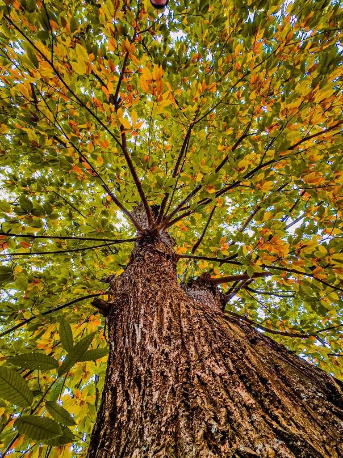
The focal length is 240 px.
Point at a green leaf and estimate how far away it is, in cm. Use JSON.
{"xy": [35, 361], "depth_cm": 72.4}
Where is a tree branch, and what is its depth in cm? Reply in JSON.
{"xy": [273, 331], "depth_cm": 209.6}
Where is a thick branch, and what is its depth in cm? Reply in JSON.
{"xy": [239, 277], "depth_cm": 213.4}
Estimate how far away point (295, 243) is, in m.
1.445
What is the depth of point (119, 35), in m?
1.336
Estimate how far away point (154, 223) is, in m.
2.159
